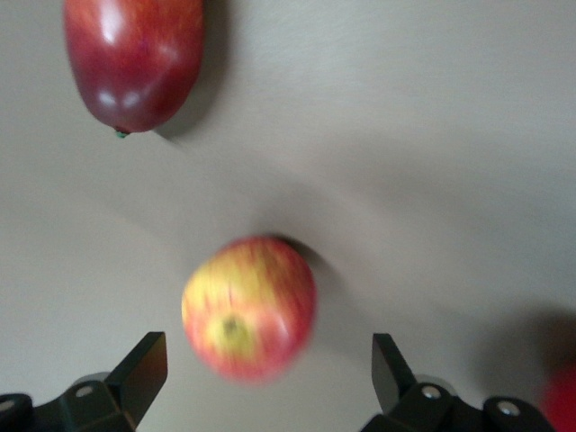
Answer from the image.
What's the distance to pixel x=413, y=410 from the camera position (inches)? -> I'd estimate 3.8 in.
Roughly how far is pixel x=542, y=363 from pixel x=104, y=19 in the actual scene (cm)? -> It comes to 28.2 cm.
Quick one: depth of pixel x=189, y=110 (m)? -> 0.210 m from the camera.
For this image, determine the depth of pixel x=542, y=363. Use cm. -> Somewhere near 19.5 cm.
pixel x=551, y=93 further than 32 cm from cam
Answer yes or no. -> no
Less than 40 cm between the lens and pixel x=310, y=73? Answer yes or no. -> yes
